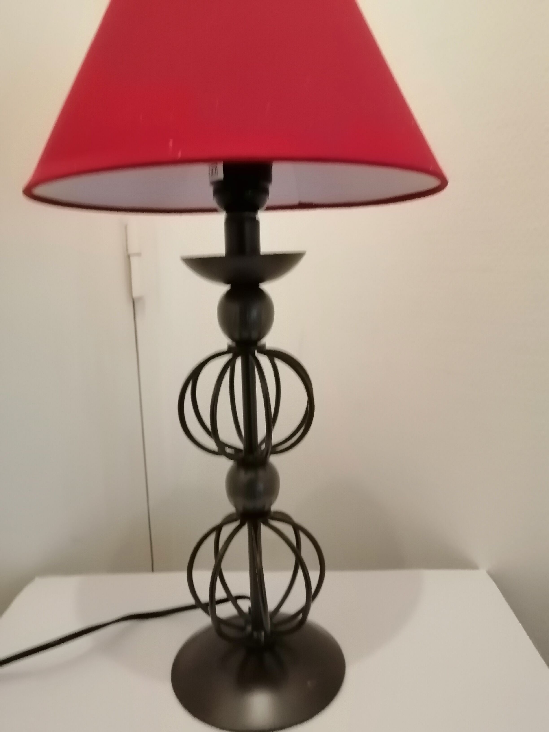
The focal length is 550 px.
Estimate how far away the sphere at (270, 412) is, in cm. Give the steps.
Opposite edges: (177, 405), (314, 405)
Real size ≈ 10.9 cm
Apparent size = 314 − 177 = 137 px
Depth = focal length × real size ÷ apparent size = 550 × 10.9 ÷ 137 = 43.8 cm
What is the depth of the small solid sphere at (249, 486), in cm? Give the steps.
Opposite edges: (225, 486), (279, 486)
Real size ≈ 4.4 cm
Apparent size = 279 − 225 = 54 px
Depth = focal length × real size ÷ apparent size = 550 × 4.4 ÷ 54 = 44.8 cm
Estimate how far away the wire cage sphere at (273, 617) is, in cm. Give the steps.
Opposite edges: (186, 575), (325, 575)
Real size ≈ 11.8 cm
Apparent size = 325 − 186 = 139 px
Depth = focal length × real size ÷ apparent size = 550 × 11.8 ÷ 139 = 46.7 cm
